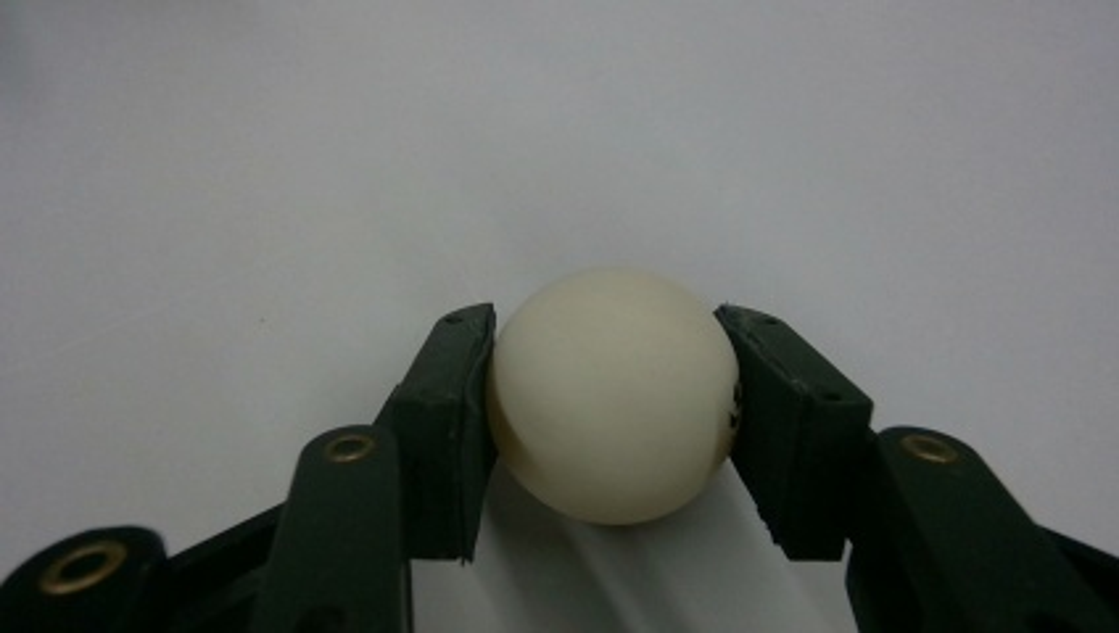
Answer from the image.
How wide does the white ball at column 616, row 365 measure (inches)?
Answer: Something like 1.2 inches.
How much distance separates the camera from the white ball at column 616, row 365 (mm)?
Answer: 63 millimetres from the camera.
